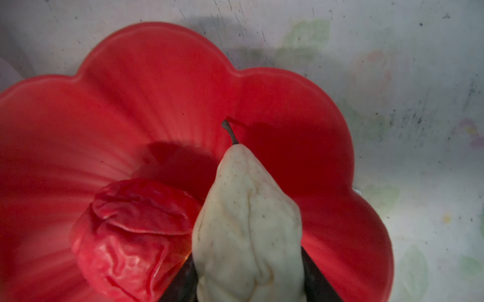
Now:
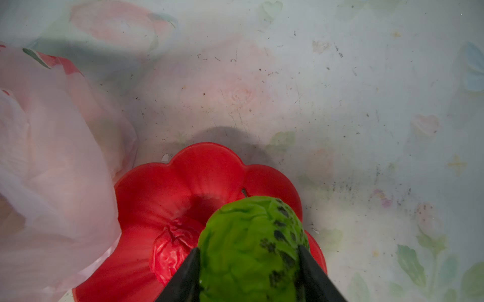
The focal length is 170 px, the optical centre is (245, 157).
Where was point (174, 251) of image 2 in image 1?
[101, 246]
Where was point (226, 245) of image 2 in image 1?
moved
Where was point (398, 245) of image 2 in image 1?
[483, 206]
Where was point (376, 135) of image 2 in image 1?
[482, 19]
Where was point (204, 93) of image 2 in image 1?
out of view
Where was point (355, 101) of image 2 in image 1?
out of view
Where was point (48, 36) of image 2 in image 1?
out of view
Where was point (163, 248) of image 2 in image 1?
[81, 244]
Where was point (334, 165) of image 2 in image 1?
[397, 81]
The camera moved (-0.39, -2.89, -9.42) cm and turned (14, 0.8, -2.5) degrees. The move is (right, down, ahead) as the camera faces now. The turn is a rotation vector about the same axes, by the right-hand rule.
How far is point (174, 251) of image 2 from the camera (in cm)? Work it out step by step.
Same point in image 1: (101, 246)
Lens distortion: small, but non-square pixels can throw off triangulation
Depth by eye ≈ 16.3 cm
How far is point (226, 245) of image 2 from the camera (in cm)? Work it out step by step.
Same point in image 1: it moved, so can't triangulate
Depth by eye ≈ 7.9 cm
